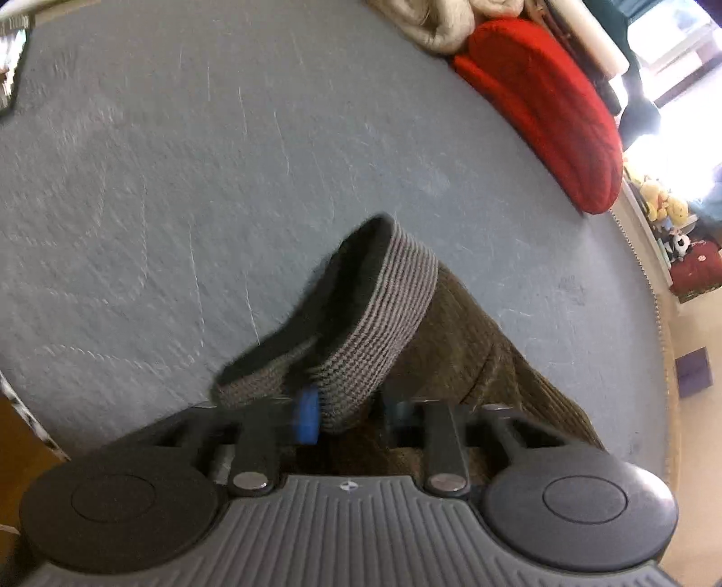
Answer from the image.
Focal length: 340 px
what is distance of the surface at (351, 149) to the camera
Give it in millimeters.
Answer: Around 334 mm
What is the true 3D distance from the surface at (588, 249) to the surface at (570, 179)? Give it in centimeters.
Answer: Around 21.3 cm
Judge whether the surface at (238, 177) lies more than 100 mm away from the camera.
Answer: Yes
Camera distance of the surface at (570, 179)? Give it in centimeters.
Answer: Around 75.6 cm
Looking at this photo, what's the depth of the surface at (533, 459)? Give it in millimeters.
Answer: Around 63 mm
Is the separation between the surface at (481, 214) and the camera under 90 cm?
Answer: Yes
